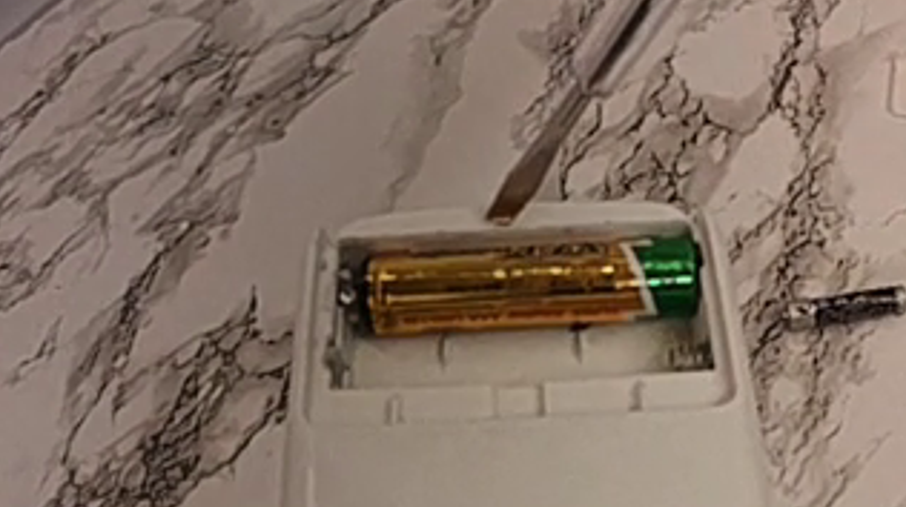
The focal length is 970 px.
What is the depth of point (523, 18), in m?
0.428
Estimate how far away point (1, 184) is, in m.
0.426
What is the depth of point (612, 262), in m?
0.120
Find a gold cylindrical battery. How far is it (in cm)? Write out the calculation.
Position in the image: (637, 276)
Endpoints: (360, 296), (698, 275)
Span in the image = √((698 − 360)² + (296 − 275)²) = 339 px
Physical span ≈ 4.2 cm
Distance = focal length × physical span ÷ span in the image = 970 × 4.2 ÷ 339 = 12.0 cm
